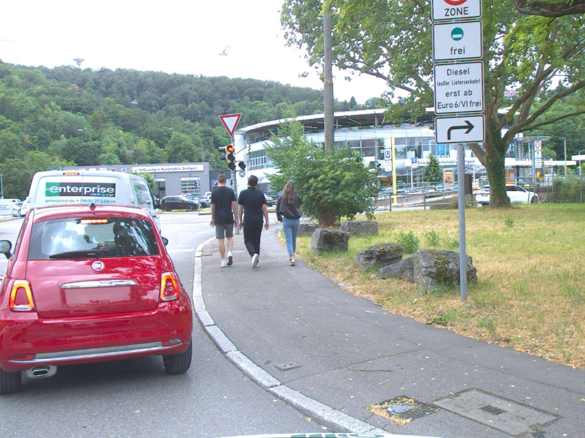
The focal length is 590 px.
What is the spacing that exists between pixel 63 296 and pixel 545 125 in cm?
2495

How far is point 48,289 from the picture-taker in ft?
15.4

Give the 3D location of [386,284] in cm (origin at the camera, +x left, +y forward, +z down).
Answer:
(-142, 886, 94)

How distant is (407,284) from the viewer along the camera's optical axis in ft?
29.0

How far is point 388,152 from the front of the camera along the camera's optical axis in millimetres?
41939

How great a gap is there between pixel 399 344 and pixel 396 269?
369 cm

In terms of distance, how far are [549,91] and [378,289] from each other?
21.8 meters

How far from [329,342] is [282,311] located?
172 centimetres

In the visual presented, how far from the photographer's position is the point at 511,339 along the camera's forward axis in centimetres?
582

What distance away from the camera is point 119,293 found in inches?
192

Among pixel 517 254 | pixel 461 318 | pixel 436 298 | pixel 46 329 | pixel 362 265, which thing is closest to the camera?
pixel 46 329

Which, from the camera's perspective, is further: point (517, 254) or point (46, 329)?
point (517, 254)

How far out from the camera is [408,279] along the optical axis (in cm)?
916

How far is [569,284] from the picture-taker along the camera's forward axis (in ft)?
23.8

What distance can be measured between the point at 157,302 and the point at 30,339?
99 centimetres

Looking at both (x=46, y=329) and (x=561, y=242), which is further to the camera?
(x=561, y=242)

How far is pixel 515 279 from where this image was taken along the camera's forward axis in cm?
866

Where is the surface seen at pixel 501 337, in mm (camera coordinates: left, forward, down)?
(-2099, 5885, 1131)

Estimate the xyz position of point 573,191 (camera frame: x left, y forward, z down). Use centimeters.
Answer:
(-1654, 3428, -151)

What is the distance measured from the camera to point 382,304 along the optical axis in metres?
7.90

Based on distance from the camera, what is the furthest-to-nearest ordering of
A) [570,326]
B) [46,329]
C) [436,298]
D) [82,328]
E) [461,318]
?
[436,298] → [82,328] → [461,318] → [570,326] → [46,329]

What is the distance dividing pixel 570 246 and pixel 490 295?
5308 mm
